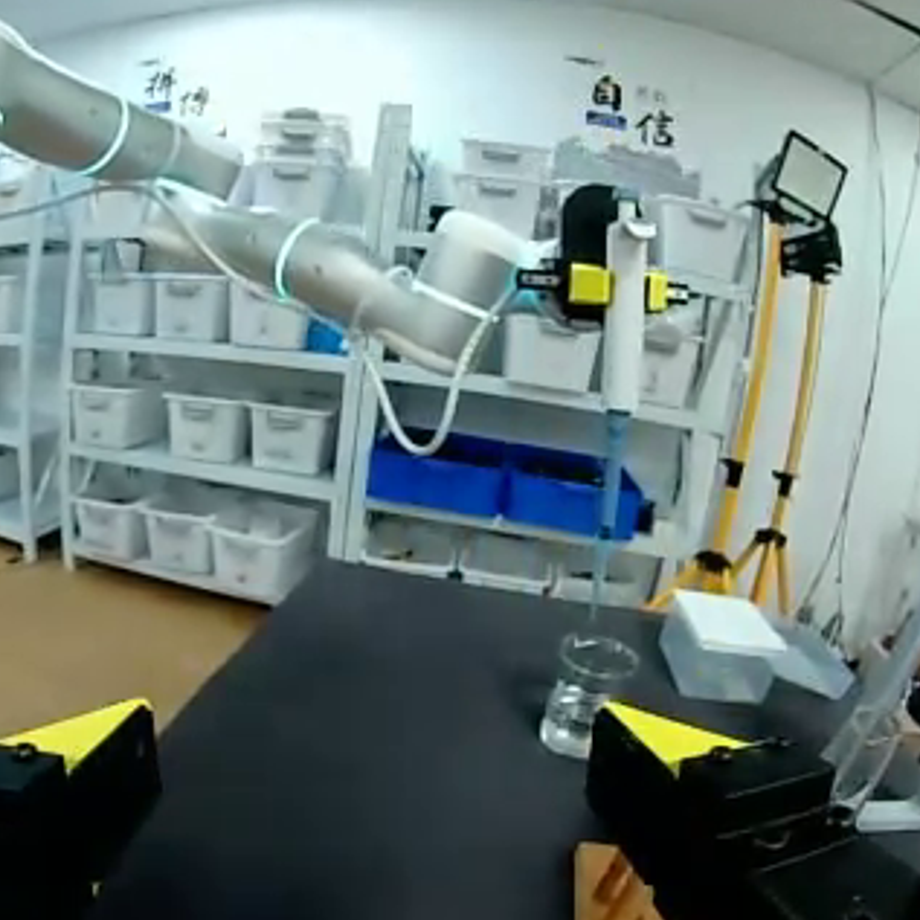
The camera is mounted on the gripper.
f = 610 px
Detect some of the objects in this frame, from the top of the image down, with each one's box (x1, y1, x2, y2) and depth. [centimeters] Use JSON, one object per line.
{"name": "white storage bin", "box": [461, 139, 551, 183], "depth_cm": 172.4}
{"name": "white storage bin", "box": [456, 171, 543, 238], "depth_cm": 173.6}
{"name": "white storage bin", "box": [650, 197, 746, 282], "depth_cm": 155.3}
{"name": "white storage bin", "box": [93, 270, 157, 337], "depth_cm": 205.9}
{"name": "white storage bin", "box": [154, 276, 229, 342], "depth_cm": 196.9}
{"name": "white storage bin", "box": [229, 284, 311, 351], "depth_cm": 188.2}
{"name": "white storage bin", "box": [502, 313, 601, 392], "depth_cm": 168.6}
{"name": "white storage bin", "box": [73, 383, 165, 450], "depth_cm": 209.7}
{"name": "white storage bin", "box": [165, 392, 250, 464], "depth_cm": 206.2}
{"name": "white storage bin", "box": [247, 401, 337, 476], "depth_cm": 203.3}
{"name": "blue plastic bin", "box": [369, 435, 508, 517], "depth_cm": 182.8}
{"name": "blue plastic bin", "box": [502, 444, 644, 540], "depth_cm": 176.0}
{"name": "white storage bin", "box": [212, 499, 316, 601], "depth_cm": 205.1}
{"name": "white storage bin", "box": [461, 534, 554, 595], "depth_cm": 210.6}
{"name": "glass beaker", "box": [540, 633, 638, 760], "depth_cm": 43.7}

